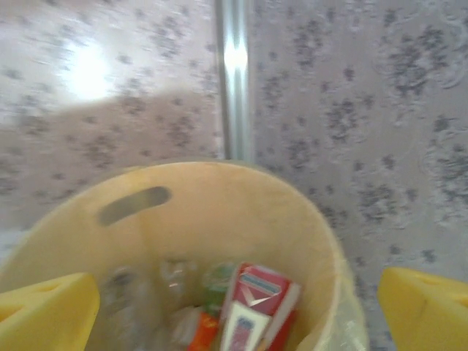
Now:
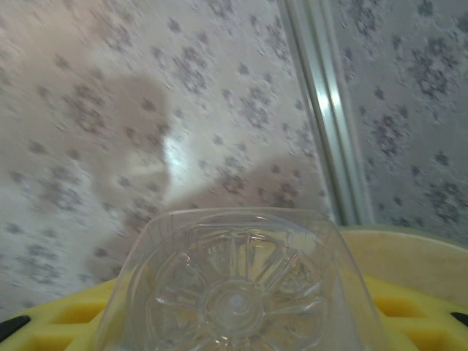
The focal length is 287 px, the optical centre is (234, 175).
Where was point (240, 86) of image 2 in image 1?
[156, 11]
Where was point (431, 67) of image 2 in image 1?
[307, 44]
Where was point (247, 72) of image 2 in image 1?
[166, 0]
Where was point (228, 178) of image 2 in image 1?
[128, 98]
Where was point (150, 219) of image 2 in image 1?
[40, 119]
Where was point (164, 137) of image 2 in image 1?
[65, 39]
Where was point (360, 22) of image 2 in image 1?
out of view
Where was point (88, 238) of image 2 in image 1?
out of view
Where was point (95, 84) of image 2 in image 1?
out of view
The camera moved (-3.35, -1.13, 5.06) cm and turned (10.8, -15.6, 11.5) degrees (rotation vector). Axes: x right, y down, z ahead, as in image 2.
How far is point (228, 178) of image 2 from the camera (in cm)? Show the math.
In image 1: (128, 98)
Lens distortion: small
With the camera's turn undone = (128, 98) rotated by (-10.8, 15.6, -11.5) degrees = (205, 170)
Shift in x = 205 − 228 = -23 px
Pixels from centre = 205 − 234 = -29 px
Depth = (focal length × move right − pixels from centre × move ahead) ÷ shift = (287 × (-3.35) − (-29) × 5.06) ÷ (-23) = (-961.45 − (-146.74)) ÷ (-23) = -814.71 ÷ (-23) = 35.4 cm
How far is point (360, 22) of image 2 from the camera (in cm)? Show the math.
In image 1: out of view, so can't triangulate
Depth by eye ≈ 27.7 cm
